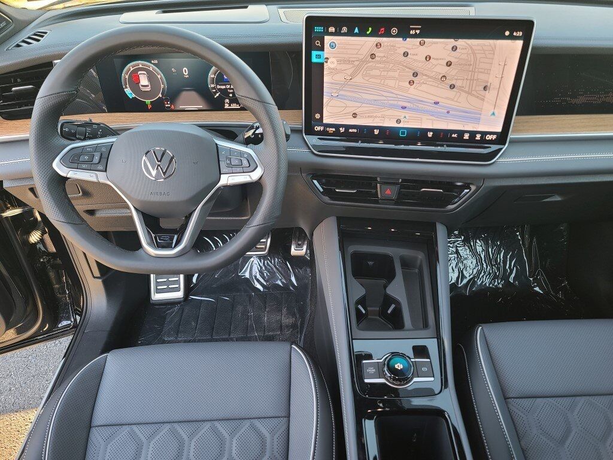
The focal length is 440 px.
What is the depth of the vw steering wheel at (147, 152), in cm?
65.5
